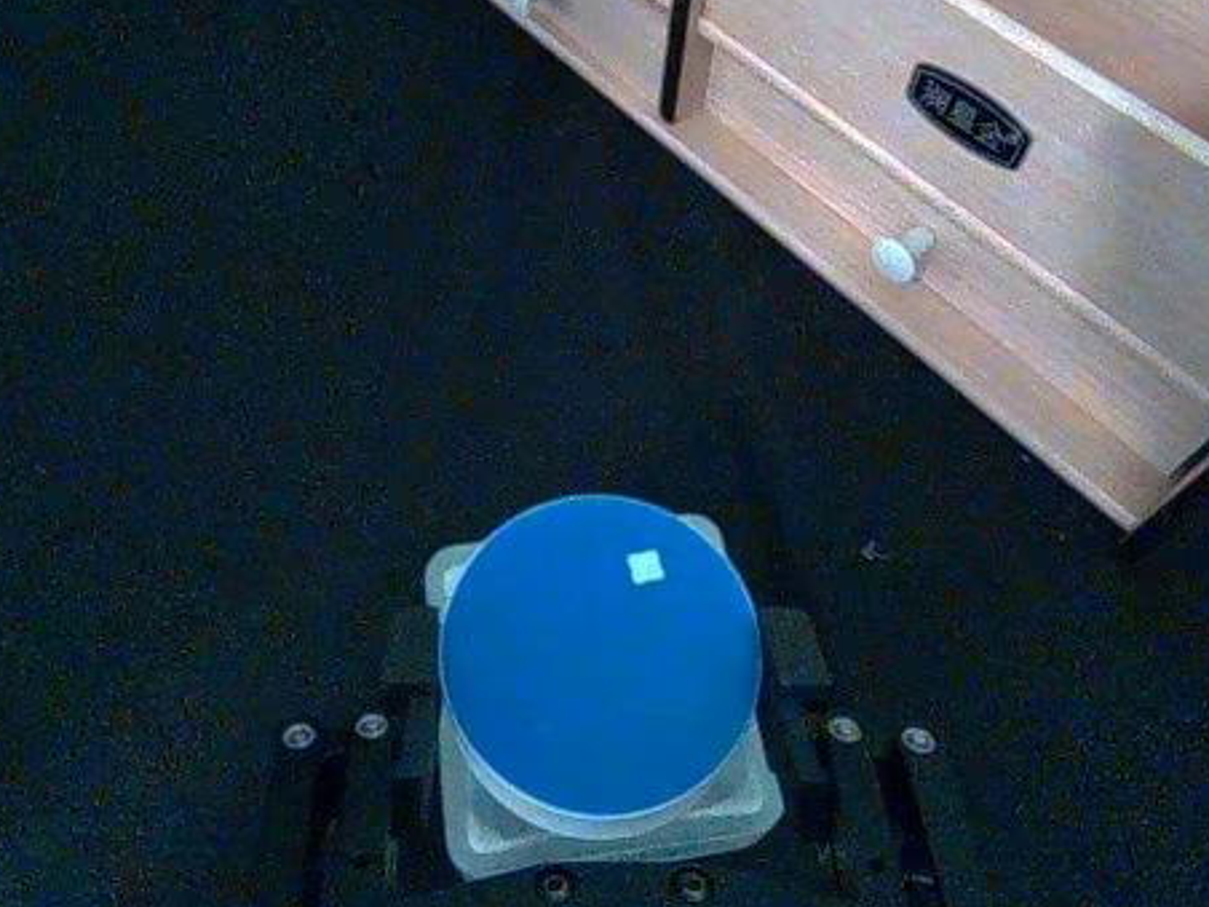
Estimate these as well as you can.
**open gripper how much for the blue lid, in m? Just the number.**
0.045

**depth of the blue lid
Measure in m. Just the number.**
0.151

